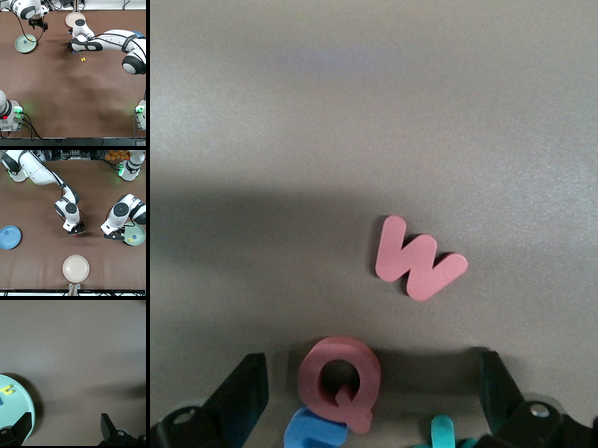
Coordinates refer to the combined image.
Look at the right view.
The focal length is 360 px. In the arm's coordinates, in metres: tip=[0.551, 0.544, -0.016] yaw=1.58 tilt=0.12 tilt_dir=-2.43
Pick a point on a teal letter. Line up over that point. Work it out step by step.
Teal letter: at (443, 433)
Going straight down, the gripper lands at: (373, 357)
Gap right in the image ≈ 0.030 m
Gap up in the image ≈ -0.022 m
Image right, in the arm's axes = (cos(yaw), sin(yaw)) = (cos(1.58), sin(1.58)) = (-0.009, 1.000)
Image up, in the arm's axes = (-sin(yaw), cos(yaw)) = (-1.000, -0.009)
Move = gap right × image right + gap up × image up = 0.030 × (-0.009, 1.000) + (-0.022) × (-1.000, -0.009) = (0.022, 0.030) m
New position = tip + move = (0.551, 0.544) + (0.022, 0.030) = (0.573, 0.574) m
Length of the move = √(0.022² + 0.030²) = 0.037 m
Lined up already (within 0.02 m)? 0.037 ≥ 0.02, so no
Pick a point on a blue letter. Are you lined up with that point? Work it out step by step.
Blue letter: at (312, 431)
Going straight down, the gripper lands at: (373, 357)
Gap right in the image ≈ -0.022 m
Gap up in the image ≈ -0.022 m
Image right, in the arm's axes = (cos(yaw), sin(yaw)) = (cos(1.58), sin(1.58)) = (-0.009, 1.000)
Image up, in the arm's axes = (-sin(yaw), cos(yaw)) = (-1.000, -0.009)
Move = gap right × image right + gap up × image up = -0.022 × (-0.009, 1.000) + (-0.022) × (-1.000, -0.009) = (0.022, -0.022) m
New position = tip + move = (0.551, 0.544) + (0.022, -0.022) = (0.573, 0.522) m
Length of the move = √(0.022² + (-0.022)²) = 0.031 m
Lined up (within 0.02 m)? 0.031 ≥ 0.02, so no
